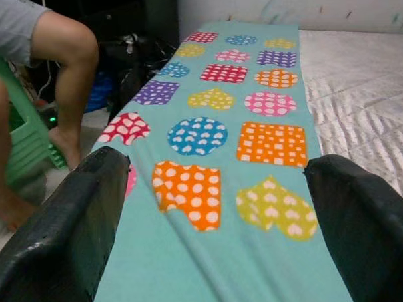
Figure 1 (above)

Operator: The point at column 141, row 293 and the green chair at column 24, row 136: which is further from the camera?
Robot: The green chair at column 24, row 136
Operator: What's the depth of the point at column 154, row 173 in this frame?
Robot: Approx. 46.2 cm
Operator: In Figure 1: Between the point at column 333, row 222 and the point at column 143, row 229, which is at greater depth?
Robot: The point at column 143, row 229
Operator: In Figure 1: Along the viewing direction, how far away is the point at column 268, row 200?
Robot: Approx. 43.6 cm
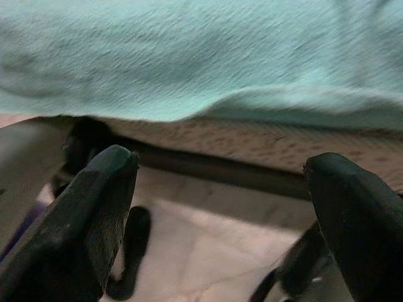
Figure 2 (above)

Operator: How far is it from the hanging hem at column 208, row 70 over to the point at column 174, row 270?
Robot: Approx. 50.9 cm
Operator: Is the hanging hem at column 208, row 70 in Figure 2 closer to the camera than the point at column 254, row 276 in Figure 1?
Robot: Yes
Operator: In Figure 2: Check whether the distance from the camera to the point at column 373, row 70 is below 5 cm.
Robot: No
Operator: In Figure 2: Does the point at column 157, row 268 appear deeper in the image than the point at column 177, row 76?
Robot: Yes
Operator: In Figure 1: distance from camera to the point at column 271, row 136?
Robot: Approx. 57.5 cm
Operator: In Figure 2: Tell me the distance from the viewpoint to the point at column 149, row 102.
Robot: Approx. 17.5 cm
